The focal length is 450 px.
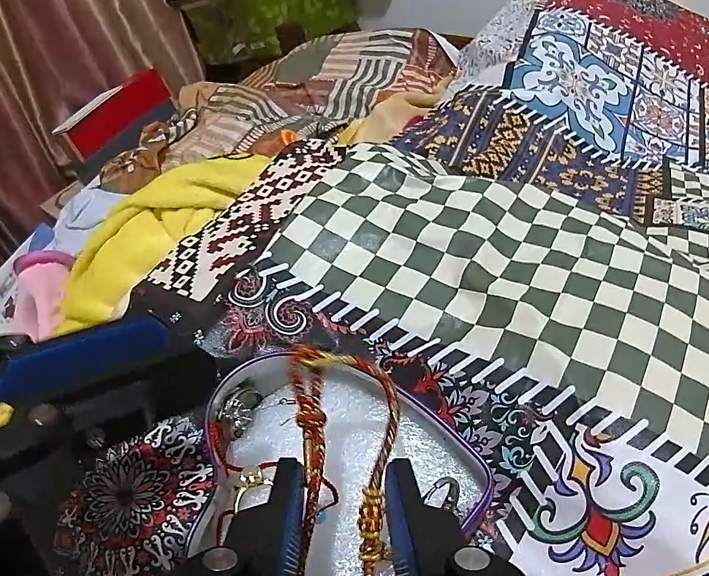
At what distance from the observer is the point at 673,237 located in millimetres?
234

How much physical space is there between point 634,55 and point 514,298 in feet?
1.406

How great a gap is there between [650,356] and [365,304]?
12.3cm

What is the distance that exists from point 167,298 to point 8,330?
0.574 m

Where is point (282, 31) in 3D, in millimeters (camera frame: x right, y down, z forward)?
(-175, -675, 1031)

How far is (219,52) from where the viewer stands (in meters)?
1.417

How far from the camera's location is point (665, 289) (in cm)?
16.3

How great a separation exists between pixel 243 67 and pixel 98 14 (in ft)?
1.948

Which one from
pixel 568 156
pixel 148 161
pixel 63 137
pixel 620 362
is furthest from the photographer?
pixel 63 137

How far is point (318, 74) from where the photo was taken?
2.882 feet

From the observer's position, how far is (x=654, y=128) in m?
0.367

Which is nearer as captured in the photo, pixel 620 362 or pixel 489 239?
pixel 620 362

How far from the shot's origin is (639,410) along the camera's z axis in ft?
0.431

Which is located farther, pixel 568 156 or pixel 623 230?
pixel 568 156

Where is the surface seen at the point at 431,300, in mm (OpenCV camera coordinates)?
(33, 5, 195)

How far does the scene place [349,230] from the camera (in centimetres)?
22.4

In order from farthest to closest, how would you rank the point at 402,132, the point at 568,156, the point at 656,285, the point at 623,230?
the point at 402,132 > the point at 568,156 > the point at 623,230 > the point at 656,285

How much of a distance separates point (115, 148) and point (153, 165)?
36.0 centimetres

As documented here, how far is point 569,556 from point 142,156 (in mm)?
772

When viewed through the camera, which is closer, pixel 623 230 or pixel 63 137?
pixel 623 230

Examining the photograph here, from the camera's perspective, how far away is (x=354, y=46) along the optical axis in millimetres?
890

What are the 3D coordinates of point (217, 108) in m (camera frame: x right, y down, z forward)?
(-0.243, -0.337, 0.758)

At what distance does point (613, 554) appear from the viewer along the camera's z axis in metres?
0.114
